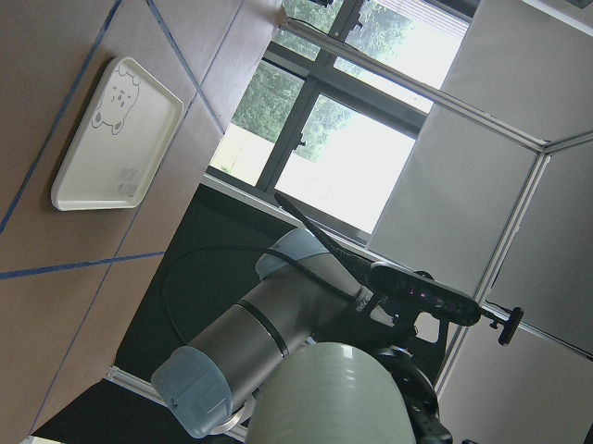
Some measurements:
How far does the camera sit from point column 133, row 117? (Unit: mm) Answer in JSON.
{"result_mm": 675}
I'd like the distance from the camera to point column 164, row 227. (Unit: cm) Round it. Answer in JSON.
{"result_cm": 115}
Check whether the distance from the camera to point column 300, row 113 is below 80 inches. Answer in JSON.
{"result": false}
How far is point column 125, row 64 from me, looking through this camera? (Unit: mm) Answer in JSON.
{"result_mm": 574}
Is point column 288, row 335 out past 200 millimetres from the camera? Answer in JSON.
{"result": true}
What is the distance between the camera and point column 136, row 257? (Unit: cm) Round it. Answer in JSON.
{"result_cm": 104}
